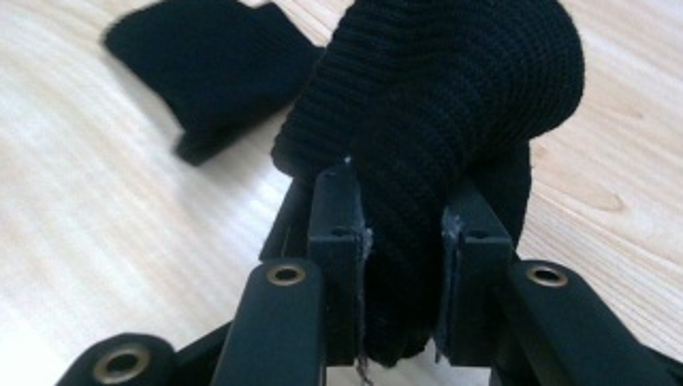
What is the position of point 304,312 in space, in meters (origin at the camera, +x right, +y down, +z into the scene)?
(-0.005, 0.016, 0.064)

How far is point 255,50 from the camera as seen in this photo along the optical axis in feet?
0.74

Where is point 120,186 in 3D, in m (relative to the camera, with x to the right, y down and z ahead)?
(-0.097, -0.003, 0.203)

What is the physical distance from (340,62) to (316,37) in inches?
7.18

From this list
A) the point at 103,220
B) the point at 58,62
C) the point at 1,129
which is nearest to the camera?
the point at 103,220

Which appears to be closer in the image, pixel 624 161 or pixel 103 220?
pixel 103 220

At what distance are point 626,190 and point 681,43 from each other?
13.6 centimetres

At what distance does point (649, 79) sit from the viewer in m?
0.26

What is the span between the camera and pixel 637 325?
180 mm

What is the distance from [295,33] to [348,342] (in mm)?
196

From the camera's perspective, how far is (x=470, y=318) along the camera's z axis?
0.258 feet

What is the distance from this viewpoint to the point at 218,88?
20.3 centimetres

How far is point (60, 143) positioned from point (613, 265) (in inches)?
9.89

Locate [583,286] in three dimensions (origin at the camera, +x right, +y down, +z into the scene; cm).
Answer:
(3.6, 1.4, 6.8)

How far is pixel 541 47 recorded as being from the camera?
0.286ft

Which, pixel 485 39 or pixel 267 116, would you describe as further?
pixel 267 116

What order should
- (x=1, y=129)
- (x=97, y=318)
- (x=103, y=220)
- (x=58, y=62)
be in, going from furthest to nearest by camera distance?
(x=58, y=62), (x=1, y=129), (x=103, y=220), (x=97, y=318)

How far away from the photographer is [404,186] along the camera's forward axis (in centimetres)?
8.5

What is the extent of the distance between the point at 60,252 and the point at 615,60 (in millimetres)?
304

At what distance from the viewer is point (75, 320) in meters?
0.17

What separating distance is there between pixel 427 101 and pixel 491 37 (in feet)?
0.05

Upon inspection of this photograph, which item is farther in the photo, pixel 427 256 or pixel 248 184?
pixel 248 184

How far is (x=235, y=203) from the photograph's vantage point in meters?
0.20
